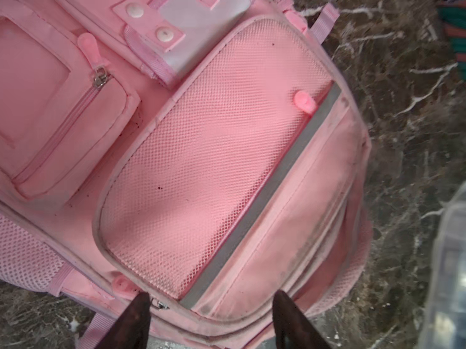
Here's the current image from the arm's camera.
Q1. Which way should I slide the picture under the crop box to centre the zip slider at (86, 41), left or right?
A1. right

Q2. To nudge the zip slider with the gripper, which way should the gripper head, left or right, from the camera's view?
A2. left

